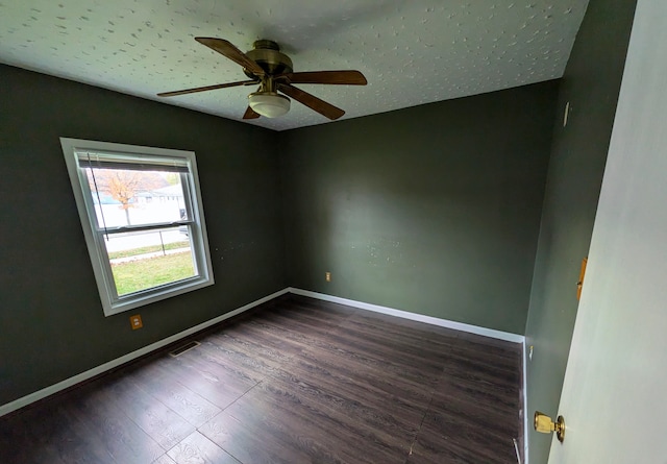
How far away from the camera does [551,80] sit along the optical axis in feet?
6.53

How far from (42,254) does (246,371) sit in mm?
1735

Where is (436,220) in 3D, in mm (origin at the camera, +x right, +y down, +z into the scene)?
(1073, -120, 2623)

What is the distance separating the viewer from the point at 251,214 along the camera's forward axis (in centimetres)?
327

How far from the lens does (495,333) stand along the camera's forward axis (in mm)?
2504

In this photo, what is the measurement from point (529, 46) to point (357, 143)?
1.70 m

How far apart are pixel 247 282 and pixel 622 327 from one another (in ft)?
10.9

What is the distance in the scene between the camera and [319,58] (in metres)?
1.64

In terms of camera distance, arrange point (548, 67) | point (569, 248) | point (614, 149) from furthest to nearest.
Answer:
point (548, 67) > point (569, 248) > point (614, 149)

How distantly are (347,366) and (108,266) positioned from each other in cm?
220

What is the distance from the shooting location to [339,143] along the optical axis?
3.07m

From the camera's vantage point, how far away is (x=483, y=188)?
2.36 m

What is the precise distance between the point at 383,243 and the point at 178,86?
7.99 feet

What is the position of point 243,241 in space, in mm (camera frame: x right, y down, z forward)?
(-1147, 119, 3191)

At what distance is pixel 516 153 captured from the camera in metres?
2.18

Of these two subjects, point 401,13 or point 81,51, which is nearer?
point 401,13

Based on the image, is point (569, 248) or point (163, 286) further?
point (163, 286)

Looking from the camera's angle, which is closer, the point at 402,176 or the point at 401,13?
the point at 401,13

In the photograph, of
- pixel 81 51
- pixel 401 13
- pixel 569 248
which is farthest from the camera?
pixel 81 51

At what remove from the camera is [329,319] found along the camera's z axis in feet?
9.80

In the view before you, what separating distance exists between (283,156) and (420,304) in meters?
2.61

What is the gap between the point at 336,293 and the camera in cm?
344

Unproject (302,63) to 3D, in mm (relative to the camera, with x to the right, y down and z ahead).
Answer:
(-206, -1132, 1683)
